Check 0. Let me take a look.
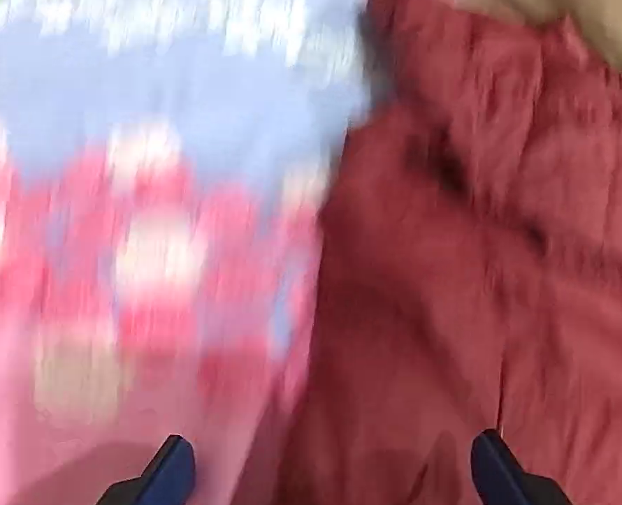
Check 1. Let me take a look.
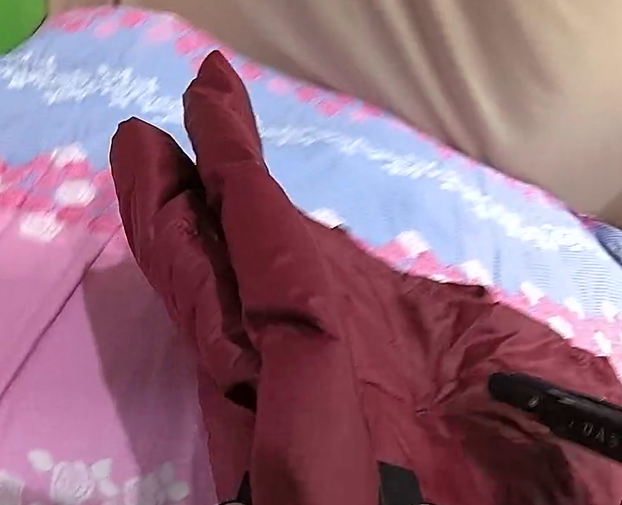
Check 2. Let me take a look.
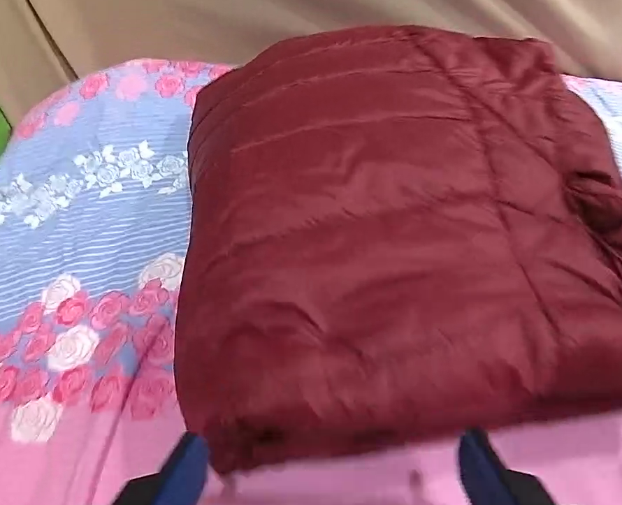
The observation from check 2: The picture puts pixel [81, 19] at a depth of 16 inches.
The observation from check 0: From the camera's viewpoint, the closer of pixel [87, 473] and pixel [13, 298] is pixel [87, 473].
